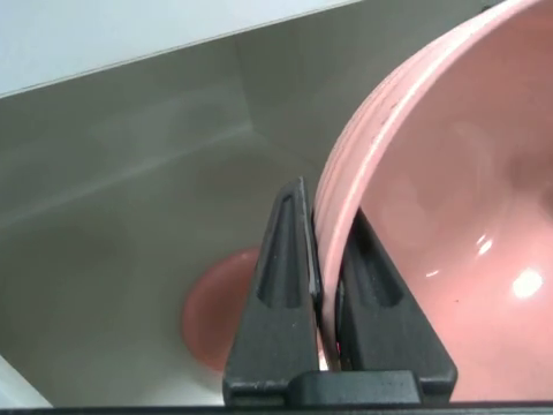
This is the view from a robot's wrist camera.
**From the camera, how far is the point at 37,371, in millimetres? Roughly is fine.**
around 359 mm

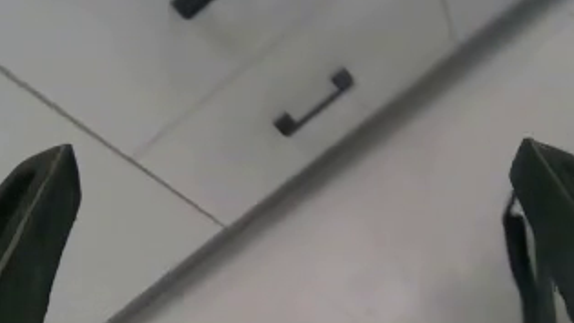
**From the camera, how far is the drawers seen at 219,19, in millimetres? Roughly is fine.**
around 554 mm

